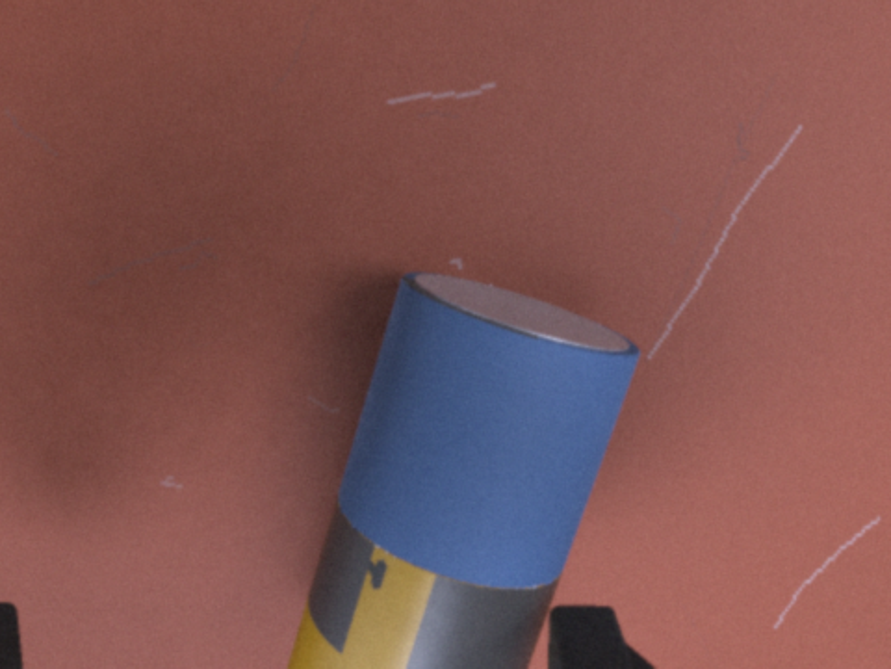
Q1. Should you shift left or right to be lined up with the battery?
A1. Right, as far as I can tell.

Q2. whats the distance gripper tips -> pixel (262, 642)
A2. Around 0.033 m, I'd say.

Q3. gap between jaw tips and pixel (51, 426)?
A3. Approximately 0.051 m.

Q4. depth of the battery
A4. 0.106 m, roughly.

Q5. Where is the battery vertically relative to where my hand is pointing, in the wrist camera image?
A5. I'd say 0.024 m up.

